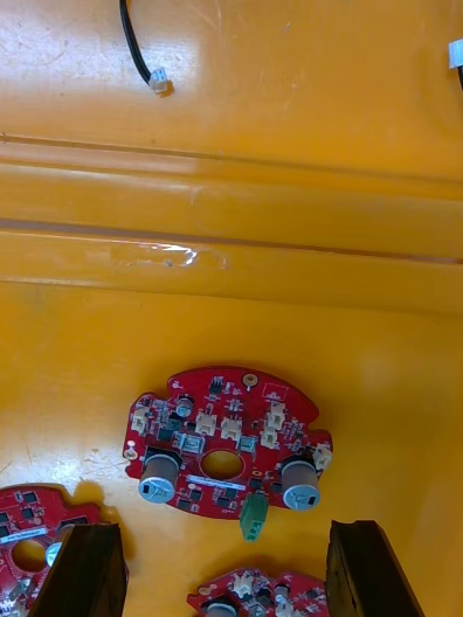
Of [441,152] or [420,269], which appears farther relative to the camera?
[441,152]

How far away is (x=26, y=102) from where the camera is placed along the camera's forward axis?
170 millimetres

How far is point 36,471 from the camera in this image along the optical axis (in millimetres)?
220

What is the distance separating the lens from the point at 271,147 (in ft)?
0.576

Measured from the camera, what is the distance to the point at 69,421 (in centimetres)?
21.1

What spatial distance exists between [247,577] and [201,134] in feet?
0.684

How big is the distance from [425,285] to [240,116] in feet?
0.309

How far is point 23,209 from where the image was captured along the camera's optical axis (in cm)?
12.0

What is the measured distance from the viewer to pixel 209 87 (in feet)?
0.555

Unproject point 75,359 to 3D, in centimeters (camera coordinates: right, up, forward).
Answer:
(-6.9, -2.2, 20.1)

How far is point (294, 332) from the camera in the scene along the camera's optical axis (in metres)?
0.198

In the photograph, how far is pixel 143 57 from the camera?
16.6 cm

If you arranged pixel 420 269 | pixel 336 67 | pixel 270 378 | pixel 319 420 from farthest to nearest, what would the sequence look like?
pixel 319 420 → pixel 270 378 → pixel 336 67 → pixel 420 269

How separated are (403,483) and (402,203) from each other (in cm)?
15.9

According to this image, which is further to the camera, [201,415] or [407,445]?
[407,445]

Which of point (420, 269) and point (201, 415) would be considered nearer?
point (420, 269)

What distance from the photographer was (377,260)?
12.4 cm

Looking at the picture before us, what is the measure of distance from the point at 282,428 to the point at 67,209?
128 mm

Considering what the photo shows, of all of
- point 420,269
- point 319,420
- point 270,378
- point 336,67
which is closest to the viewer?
point 420,269

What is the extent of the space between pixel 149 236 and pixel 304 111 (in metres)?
0.088

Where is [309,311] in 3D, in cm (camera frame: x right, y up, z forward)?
(3.3, -0.1, 19.5)

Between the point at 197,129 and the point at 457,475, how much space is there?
0.657ft

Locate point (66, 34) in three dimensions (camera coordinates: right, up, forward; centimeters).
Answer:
(-5.9, 9.7, 16.4)
